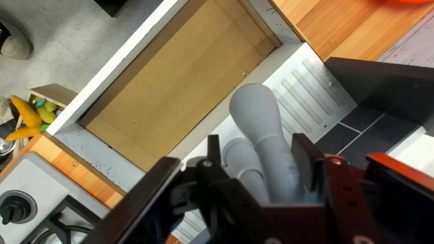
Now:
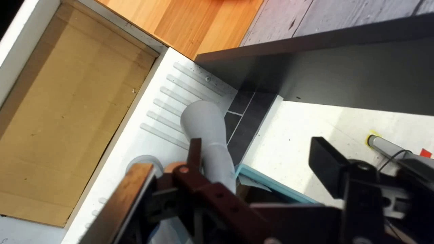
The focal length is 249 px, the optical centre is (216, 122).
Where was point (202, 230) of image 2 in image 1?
on the gripper
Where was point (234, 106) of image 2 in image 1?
[350, 120]
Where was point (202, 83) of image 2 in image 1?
[324, 87]
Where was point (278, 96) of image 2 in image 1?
[422, 128]
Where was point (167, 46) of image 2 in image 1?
[303, 40]
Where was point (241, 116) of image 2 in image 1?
[359, 133]
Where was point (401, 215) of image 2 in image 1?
on the gripper
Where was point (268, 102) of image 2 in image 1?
[404, 130]
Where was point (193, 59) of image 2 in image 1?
[324, 61]
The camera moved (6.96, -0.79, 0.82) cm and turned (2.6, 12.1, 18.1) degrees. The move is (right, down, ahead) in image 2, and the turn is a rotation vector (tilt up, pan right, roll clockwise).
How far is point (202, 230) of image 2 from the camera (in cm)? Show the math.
Match in image 1: it moves with the camera, so can't triangulate
Depth by eye ≈ 10.2 cm
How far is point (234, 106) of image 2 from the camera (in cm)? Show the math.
Match in image 1: (350, 120)
Lens distortion: small
Without the rotation = (350, 120) rotated by (-2.6, -12.1, -18.1) degrees = (284, 101)
Shift in x = 284 - 234 = 50 px
Pixels from centre = 284 - 216 = 68 px
Depth = (focal length × move right - pixels from centre × move ahead) / shift = (249 × 6.96 - 68 × 0.82) / 50 = (1733.04 - 55.76) / 50 = 1677.28 / 50 = 33.5 cm
